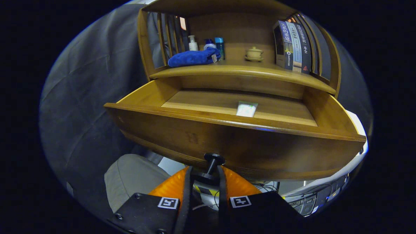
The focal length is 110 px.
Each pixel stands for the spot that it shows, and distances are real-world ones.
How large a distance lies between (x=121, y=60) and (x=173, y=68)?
620mm

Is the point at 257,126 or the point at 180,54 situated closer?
the point at 257,126

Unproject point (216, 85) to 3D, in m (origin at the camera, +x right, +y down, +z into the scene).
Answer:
(0.033, -0.137, 0.423)

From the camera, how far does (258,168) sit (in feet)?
0.403

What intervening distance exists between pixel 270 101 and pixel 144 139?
0.364 metres

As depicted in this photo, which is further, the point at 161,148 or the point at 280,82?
the point at 280,82

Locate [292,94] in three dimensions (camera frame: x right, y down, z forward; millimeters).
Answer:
(307, -100, 329)

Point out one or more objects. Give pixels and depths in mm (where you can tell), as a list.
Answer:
- saucer [254, 59]: 405 mm
- folded blue towel [193, 58]: 342 mm
- wooden drawer [223, 139]: 111 mm
- dark round knob [215, 156]

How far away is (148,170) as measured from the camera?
147 millimetres

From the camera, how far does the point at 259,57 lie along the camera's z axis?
0.395 metres

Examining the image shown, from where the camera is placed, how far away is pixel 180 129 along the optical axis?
0.123 metres

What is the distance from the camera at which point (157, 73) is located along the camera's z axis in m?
0.331

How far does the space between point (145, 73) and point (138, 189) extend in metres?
0.356

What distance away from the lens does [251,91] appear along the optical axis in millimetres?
392

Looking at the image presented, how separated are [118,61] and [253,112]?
92.5cm

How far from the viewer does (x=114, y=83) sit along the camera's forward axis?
571 millimetres

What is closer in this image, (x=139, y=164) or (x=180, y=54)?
(x=139, y=164)

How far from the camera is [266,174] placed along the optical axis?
0.125m
